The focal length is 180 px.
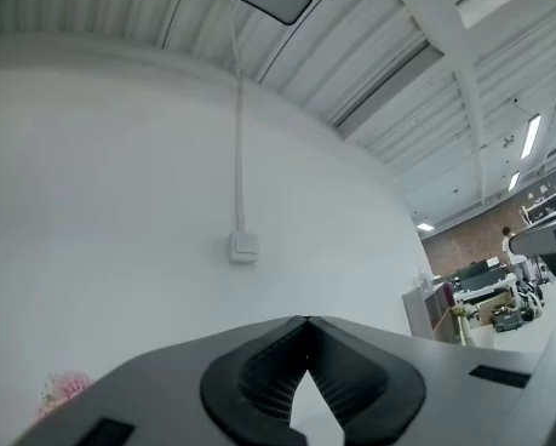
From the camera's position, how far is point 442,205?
3.72 meters

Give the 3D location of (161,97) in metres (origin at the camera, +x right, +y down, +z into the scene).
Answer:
(-0.537, -0.552, 0.670)

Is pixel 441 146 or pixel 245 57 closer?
pixel 245 57

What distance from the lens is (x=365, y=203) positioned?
1.25m

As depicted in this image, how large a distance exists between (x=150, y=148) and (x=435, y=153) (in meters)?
3.20

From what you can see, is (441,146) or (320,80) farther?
(441,146)

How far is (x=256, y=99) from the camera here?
42.02 inches

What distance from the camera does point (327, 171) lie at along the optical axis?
1.13 metres

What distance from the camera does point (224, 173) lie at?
68.5cm

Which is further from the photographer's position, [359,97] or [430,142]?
[430,142]

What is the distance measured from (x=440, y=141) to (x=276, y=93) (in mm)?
2278

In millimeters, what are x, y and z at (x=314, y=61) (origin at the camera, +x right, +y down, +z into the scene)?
(225, -1189, 1056)

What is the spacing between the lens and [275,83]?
1213 millimetres

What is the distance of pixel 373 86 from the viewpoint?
1.22 meters

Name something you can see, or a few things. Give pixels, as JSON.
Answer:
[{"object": "ribbed ceiling", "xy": [403, 46]}]

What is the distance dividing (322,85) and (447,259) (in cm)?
654.4

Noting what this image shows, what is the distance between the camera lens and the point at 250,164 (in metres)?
0.78

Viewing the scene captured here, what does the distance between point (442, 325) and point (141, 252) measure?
1.84 m
